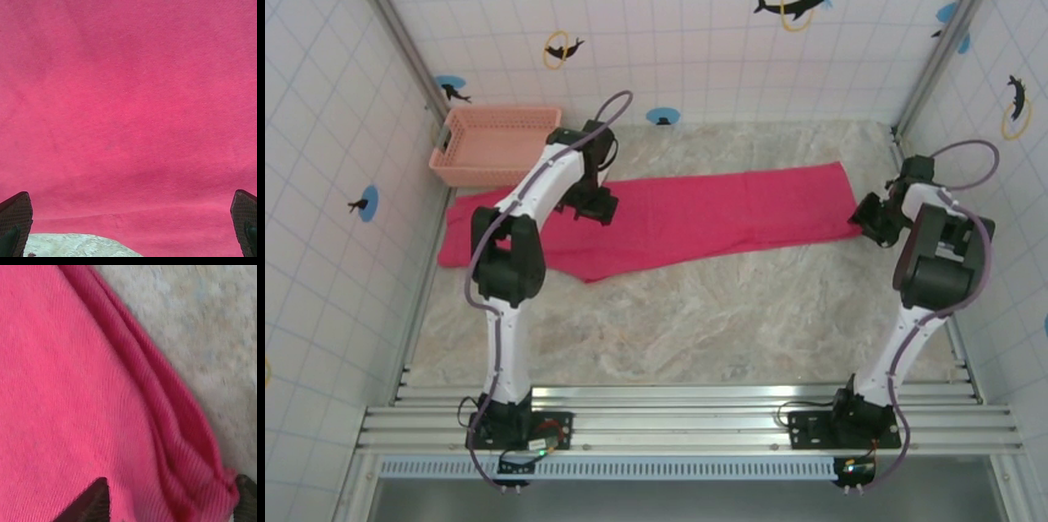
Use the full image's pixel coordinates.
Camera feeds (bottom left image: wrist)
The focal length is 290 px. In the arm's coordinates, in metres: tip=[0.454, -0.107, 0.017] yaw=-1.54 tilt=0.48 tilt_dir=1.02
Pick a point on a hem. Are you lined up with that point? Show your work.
Hem: at (148, 382)
Where the gripper would land: (172, 491)
Gap right in the picture: about -0.010 m
Gap up in the picture: about 0.035 m
Picture right, in the arm's axes = (cos(yaw), sin(yaw)) = (cos(-1.54), sin(-1.54)) = (0.031, -1.000)
Picture up, in the arm's axes = (-sin(yaw), cos(yaw)) = (1.000, 0.031)
Move = gap right * picture right + gap up * picture up = -0.010 * (0.031, -1.000) + 0.035 * (1.000, 0.031) = (0.035, 0.011) m
Goal = tip + move = (0.454, -0.107) + (0.035, 0.011) = (0.489, -0.096) m
Length of the move = sqrt(0.035^2 + 0.011^2) = 0.037 m
Lined up (within 0.02 m)? 0.037 >= 0.02, so no
